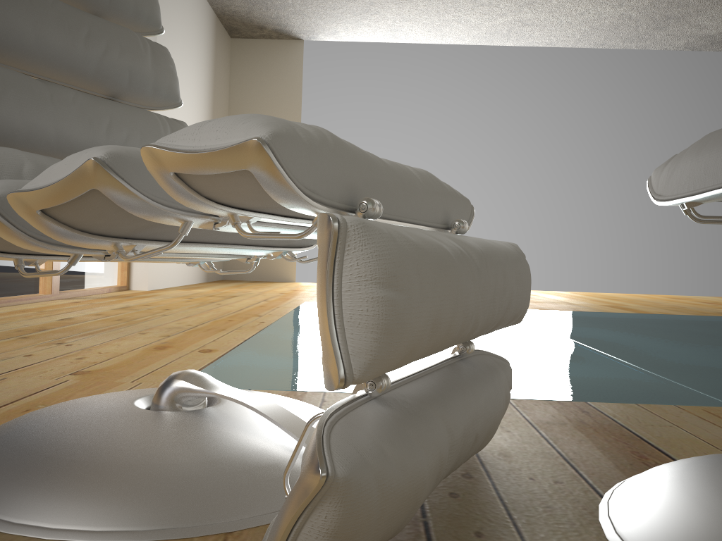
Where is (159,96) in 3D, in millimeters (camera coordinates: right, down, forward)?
(-375, -289, 1164)

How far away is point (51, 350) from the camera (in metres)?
1.64

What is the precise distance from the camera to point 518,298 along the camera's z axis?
0.76m

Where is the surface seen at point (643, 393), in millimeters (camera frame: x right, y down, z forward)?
(602, 302, 1332)

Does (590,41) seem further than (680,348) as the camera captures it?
Yes

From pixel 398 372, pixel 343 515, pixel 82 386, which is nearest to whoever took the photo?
pixel 343 515

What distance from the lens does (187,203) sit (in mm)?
557

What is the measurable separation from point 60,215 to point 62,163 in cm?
5

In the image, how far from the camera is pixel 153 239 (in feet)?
2.30

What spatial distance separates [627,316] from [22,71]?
3164 millimetres

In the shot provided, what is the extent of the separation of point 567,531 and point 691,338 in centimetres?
208

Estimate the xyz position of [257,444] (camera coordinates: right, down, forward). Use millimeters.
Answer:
(-121, 224, 727)

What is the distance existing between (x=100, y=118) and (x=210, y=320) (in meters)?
1.60

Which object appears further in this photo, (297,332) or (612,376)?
(297,332)

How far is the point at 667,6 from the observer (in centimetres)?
521

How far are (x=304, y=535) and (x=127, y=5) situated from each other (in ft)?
3.40

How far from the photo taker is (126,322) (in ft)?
7.57

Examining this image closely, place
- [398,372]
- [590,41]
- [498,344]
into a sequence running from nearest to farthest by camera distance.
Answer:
[398,372] → [498,344] → [590,41]

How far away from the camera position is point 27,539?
0.57 metres

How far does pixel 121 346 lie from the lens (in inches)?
68.2

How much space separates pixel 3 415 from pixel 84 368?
1.36 feet

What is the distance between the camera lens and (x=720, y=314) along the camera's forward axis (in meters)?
3.77

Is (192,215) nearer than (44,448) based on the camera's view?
Yes
